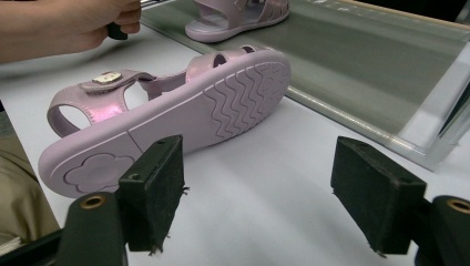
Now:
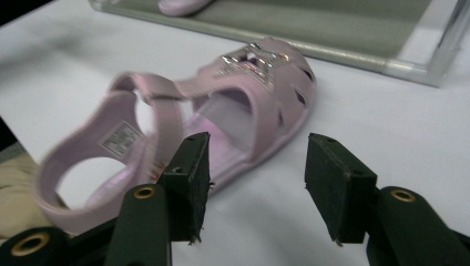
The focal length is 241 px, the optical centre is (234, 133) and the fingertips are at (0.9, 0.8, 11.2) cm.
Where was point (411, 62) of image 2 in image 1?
[413, 143]
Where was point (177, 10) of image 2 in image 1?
[202, 36]
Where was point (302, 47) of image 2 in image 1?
[314, 102]
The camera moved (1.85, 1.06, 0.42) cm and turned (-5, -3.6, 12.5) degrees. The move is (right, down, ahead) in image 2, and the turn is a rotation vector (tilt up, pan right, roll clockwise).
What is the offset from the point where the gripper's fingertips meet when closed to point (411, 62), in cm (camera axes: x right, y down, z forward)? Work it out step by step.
Same point in image 1: (413, 143)
Lens distortion: small
Corrected for the turn = (413, 143) rotated by (5, 3.6, -12.5) degrees = (434, 79)
Disparity in x = 434 - 411 = 23 px
Pixels from centre = 434 - 234 = 200 px
Depth = (focal length * move right - pixels from centre * move ahead) / disparity = (241 * 1.85 - 200 * 0.42) / 23 = (445.85 - 84) / 23 = 361.85 / 23 = 15.7 cm
Right of the camera: about 11.7 cm
Down from the camera: about -4.7 cm
From the fingertips = (right, down, depth) - fingertips = (11.7, -4.7, 15.7) - (0.9, 0.8, 11.2) = (10.8, -5.5, 4.5) cm
If I closed now, would that point be between the fingertips? no
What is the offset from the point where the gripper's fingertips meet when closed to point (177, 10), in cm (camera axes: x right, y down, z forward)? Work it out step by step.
Same point in image 1: (202, 36)
Lens distortion: small
Corrected for the turn = (202, 36) rotated by (5, 3.6, -12.5) degrees = (193, 20)
Disparity in x = 193 - 177 = 16 px
Pixels from centre = 193 - 234 = -41 px
Depth = (focal length * move right - pixels from centre * move ahead) / disparity = (241 * 1.85 - (-41) * 0.42) / 16 = (445.85 - (-17.22)) / 16 = 463.07 / 16 = 28.9 cm
Right of the camera: about -6.8 cm
Down from the camera: about -14.9 cm
From the fingertips = (right, down, depth) - fingertips = (-6.8, -14.9, 28.9) - (0.9, 0.8, 11.2) = (-7.7, -15.7, 17.7) cm
If I closed now, would that point be between the fingertips? no
